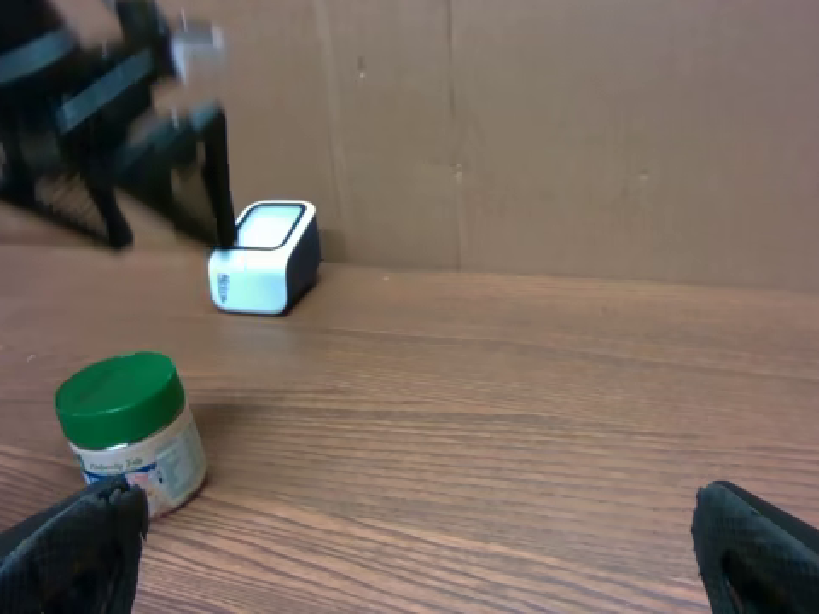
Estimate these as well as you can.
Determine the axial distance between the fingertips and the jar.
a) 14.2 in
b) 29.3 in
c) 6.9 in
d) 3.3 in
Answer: c)
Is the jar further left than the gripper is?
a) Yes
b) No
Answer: a)
